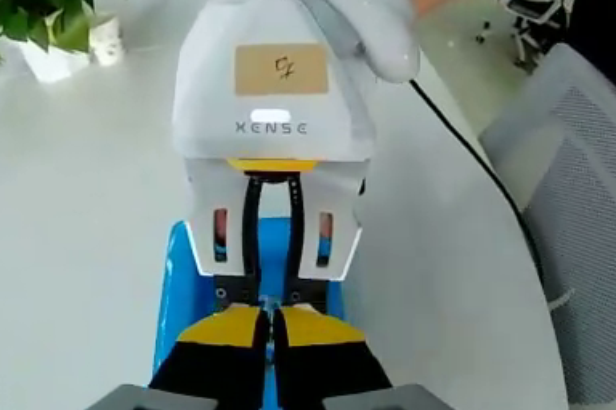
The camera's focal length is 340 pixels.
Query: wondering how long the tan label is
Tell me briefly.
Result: About 2.6 centimeters.
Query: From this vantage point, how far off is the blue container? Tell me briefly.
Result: Depth: 24.8 centimeters.
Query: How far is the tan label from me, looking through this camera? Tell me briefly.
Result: Estimated at 9.2 centimeters.
